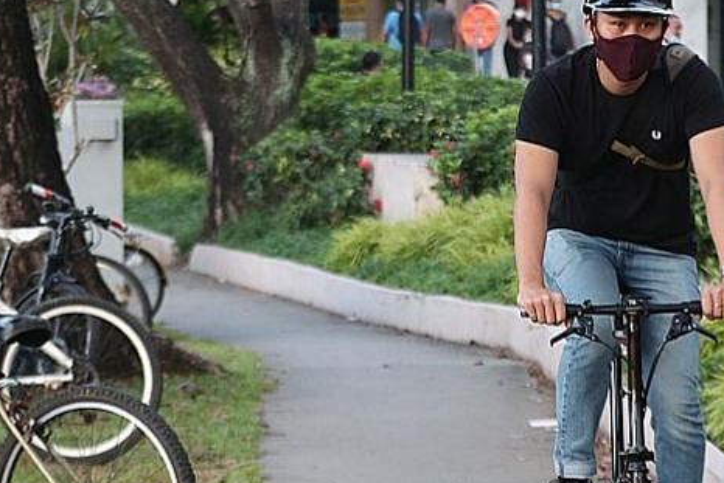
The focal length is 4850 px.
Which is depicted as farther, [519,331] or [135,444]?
[519,331]

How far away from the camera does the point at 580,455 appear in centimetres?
1399

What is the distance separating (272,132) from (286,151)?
4.61 feet

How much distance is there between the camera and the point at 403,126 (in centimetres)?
4654

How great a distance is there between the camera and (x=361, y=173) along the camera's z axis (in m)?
45.3

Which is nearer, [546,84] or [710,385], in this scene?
[546,84]

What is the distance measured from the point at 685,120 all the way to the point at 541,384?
46.9 feet

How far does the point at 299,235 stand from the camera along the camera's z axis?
148ft

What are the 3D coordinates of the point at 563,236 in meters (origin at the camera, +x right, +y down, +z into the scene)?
(0.59, -0.01, 14.17)

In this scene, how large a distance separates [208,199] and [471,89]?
10.0 feet

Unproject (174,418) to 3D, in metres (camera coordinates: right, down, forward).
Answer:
(-0.97, 0.92, 25.18)

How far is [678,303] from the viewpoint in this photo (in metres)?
13.4

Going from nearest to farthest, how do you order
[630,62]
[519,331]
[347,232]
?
[630,62]
[519,331]
[347,232]

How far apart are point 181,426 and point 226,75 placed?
2457 cm

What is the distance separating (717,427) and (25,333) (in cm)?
461

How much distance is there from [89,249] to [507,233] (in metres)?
10.9

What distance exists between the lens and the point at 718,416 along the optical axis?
20460 millimetres

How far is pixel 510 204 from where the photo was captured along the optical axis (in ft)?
125

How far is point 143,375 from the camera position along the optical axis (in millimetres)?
23120

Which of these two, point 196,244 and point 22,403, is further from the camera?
point 196,244

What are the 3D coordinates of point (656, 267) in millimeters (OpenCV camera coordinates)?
(856, 77, 14099)

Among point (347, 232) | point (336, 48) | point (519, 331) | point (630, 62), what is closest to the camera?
point (630, 62)

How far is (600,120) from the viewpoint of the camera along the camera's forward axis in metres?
13.8
